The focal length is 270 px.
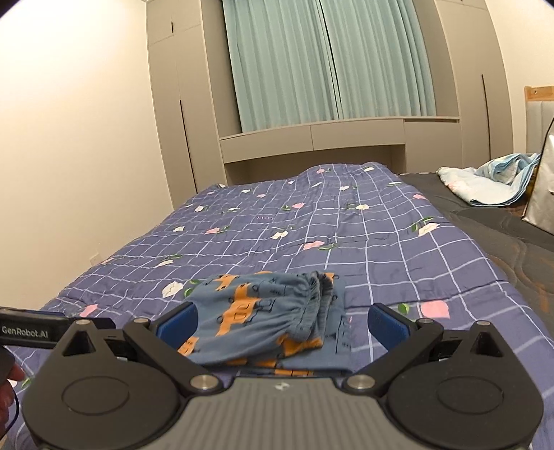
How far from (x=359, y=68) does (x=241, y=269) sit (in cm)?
209.3

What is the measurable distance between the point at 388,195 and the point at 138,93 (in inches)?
75.21

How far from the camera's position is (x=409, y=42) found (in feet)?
5.503

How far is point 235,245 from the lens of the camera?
24.11 inches

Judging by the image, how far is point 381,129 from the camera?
5.326 feet

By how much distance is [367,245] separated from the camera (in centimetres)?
47.3

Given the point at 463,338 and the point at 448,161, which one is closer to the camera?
the point at 463,338

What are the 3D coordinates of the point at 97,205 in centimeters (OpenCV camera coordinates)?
(-108.5, -13.5, 134.5)

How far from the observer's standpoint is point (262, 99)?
6.986 ft

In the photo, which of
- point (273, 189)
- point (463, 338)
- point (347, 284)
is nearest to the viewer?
point (463, 338)

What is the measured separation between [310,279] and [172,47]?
218.7 cm

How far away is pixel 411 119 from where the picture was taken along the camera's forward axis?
1.554 m

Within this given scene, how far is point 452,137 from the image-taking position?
1512mm

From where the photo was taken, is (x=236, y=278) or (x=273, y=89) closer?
(x=236, y=278)

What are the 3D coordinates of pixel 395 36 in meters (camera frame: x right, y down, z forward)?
(0.987, -1.629, 1.684)

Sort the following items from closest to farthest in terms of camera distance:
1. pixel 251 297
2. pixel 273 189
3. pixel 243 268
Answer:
pixel 251 297 → pixel 243 268 → pixel 273 189

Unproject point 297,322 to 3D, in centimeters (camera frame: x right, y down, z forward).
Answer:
(2.0, 9.5, 24.7)

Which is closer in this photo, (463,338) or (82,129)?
(463,338)

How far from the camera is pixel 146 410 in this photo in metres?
0.040

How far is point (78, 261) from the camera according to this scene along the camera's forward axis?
1175 mm

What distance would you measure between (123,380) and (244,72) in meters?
2.462

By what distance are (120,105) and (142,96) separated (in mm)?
267

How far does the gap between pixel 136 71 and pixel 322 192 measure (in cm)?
179.1
